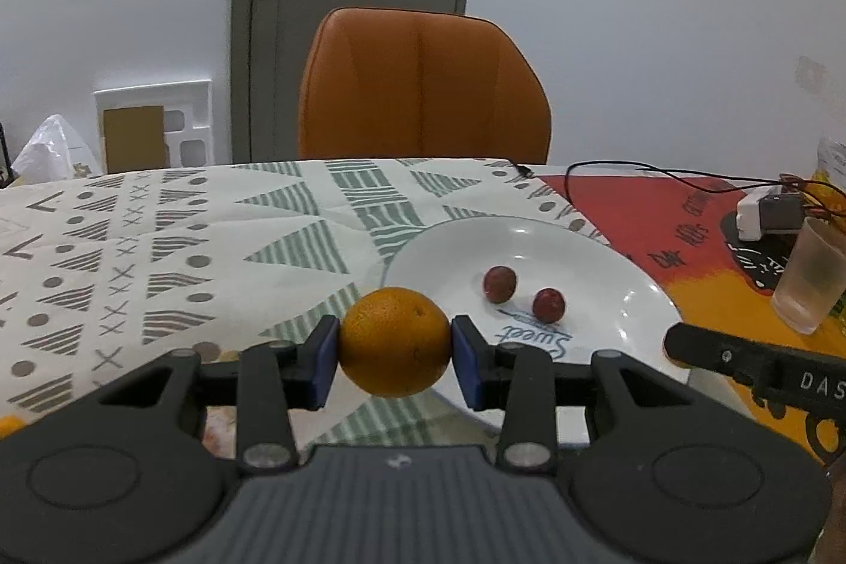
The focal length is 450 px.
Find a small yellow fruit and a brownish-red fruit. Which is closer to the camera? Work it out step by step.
Small yellow fruit: pixel (394, 334), depth: about 12.3 cm
Brownish-red fruit: pixel (499, 283), depth: about 29.2 cm
Compare the depths: 12.3 < 29.2
Closer: small yellow fruit
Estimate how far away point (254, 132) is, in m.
1.565
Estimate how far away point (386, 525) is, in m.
0.046
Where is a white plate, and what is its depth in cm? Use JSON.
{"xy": [619, 307], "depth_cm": 28.6}
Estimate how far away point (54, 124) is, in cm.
114.4
